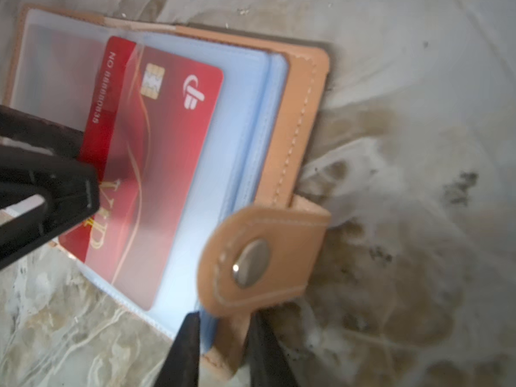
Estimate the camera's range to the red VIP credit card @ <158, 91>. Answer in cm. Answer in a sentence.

In camera coordinates, the red VIP credit card @ <158, 91> has a depth of 10.3cm.

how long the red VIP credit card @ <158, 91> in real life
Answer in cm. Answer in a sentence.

The overall length of the red VIP credit card @ <158, 91> works out to 8.4cm.

